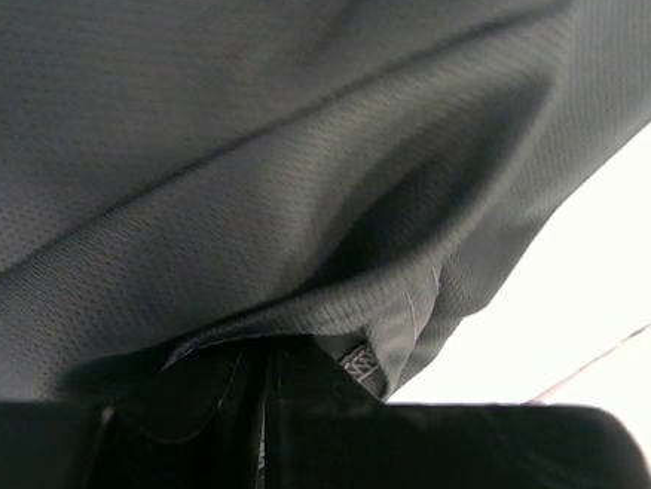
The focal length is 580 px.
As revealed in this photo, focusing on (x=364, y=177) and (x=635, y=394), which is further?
(x=635, y=394)

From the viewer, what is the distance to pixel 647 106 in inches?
5.94

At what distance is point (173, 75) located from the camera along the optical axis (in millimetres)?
98

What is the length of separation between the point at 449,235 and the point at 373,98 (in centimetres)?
3.8

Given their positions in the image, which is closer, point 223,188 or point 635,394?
point 223,188

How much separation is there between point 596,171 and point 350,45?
0.090m

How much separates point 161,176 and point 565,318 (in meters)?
0.189

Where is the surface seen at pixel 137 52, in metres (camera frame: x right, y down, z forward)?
(-0.031, -0.032, 0.094)

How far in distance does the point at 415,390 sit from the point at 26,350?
15.8cm

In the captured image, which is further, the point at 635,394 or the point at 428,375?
the point at 635,394

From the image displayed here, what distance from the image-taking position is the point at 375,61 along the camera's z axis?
0.368 ft

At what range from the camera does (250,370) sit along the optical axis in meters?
0.096

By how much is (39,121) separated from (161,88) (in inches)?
0.83

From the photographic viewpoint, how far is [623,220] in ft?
0.657

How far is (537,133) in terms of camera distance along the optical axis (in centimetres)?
13.9

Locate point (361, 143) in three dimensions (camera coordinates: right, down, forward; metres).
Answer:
(0.007, -0.021, 0.119)

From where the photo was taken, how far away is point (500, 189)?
0.458 ft

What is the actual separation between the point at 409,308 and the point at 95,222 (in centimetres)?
7.4

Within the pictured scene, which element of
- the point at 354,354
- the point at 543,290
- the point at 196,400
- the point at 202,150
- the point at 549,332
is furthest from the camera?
the point at 549,332

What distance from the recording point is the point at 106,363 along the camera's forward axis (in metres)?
0.124

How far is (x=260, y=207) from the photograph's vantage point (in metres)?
0.114

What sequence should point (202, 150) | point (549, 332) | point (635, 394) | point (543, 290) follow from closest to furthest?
1. point (202, 150)
2. point (543, 290)
3. point (549, 332)
4. point (635, 394)

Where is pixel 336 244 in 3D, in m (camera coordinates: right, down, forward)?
(0.002, 0.000, 0.131)
